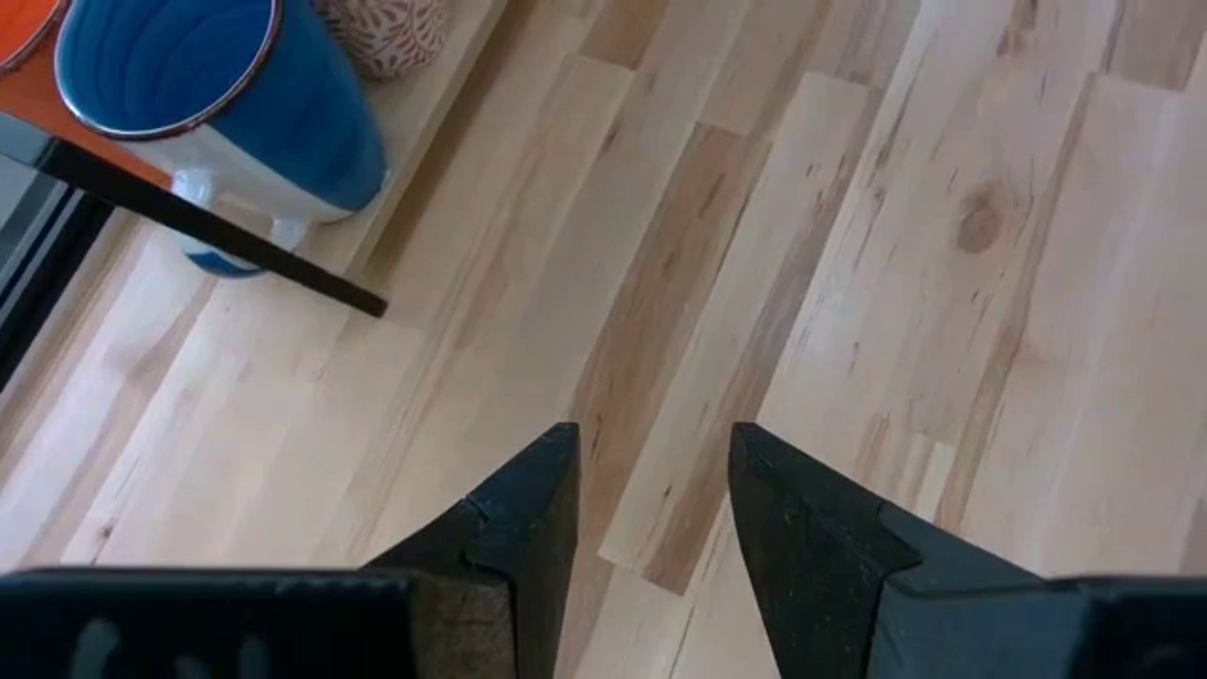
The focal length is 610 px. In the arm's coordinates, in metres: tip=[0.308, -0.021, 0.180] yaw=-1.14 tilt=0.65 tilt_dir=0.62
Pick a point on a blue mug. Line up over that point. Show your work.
Blue mug: at (165, 48)
Going straight down, the gripper lands at: (689, 497)
Error right in the picture ≈ -0.195 m
Error up in the picture ≈ 0.167 m
Picture right, in the arm's axes = (cos(yaw), sin(yaw)) = (cos(-1.14), sin(-1.14)) = (0.418, -0.909)
Picture up, in the arm's axes = (-sin(yaw), cos(yaw)) = (0.909, 0.418)
Move = error right * picture right + error up * picture up = -0.195 * (0.418, -0.909) + 0.167 * (0.909, 0.418) = (0.070, 0.247) m
New position = tip + move = (0.308, -0.021) + (0.070, 0.247) = (0.378, 0.226) m
Distance to move = sqrt(0.070^2 + 0.247^2) = 0.257 m
Lined up before the move (within 0.02 m)? 0.257 >= 0.02, so no
